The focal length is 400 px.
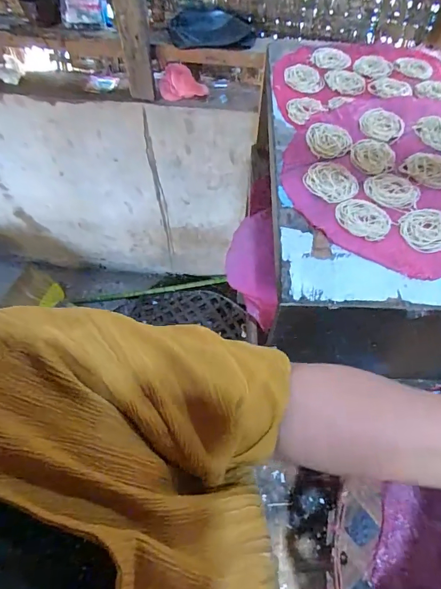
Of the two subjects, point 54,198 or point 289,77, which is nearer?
point 289,77

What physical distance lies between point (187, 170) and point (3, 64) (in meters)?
0.548

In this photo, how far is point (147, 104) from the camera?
40.12 inches

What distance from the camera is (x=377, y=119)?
630 mm

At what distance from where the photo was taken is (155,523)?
218 millimetres

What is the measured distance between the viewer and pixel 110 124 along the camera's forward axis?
105.2 centimetres

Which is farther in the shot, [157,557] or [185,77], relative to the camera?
[185,77]

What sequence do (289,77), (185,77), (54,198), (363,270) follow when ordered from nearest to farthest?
(363,270) < (289,77) < (185,77) < (54,198)

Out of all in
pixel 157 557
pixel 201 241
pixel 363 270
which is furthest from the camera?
pixel 201 241

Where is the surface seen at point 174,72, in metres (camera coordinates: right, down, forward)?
(-0.116, -0.571, 1.012)

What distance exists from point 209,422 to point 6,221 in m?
1.429

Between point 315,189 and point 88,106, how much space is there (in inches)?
29.59

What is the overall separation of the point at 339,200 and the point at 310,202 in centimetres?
4.1

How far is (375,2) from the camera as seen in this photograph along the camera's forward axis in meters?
0.905

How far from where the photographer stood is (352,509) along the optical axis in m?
0.377

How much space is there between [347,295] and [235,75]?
851 millimetres

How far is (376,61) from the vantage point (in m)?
0.739

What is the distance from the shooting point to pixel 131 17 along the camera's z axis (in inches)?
33.64

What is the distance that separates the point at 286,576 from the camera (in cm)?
51.7

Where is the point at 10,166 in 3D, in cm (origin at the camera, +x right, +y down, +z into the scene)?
(-62.8, -38.7, 121.9)

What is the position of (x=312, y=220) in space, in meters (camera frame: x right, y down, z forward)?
(0.125, -0.101, 0.527)

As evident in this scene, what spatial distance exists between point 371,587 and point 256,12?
110.7 cm
